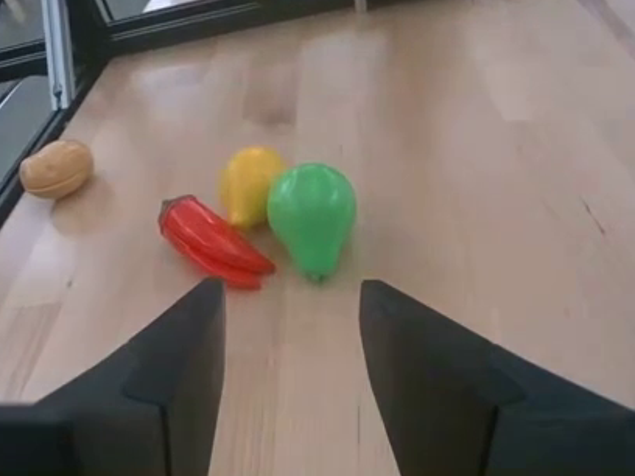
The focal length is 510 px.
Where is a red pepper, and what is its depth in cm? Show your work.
Location: (201, 231)
Edge pixels: (206, 259), (226, 222)
Span in the image = sqrt((226 - 206)**2 + (259 - 222)**2) = 42 px
True span ~ 2.5 cm
Depth = focal length * true span / span in the image = 510 * 2.5 / 42 = 30.4 cm
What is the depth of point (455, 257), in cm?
26.4
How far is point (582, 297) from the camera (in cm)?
23.2
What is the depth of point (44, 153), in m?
0.387
